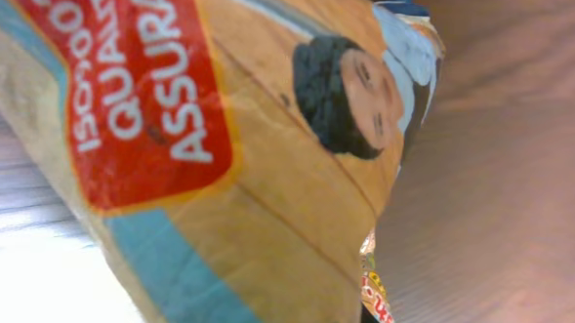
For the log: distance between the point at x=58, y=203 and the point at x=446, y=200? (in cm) 18.5 cm
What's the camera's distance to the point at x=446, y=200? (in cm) 18.4 cm
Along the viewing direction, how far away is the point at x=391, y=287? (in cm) 18.1 cm
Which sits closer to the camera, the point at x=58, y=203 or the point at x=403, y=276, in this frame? the point at x=58, y=203
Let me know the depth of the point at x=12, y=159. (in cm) 8.4 cm
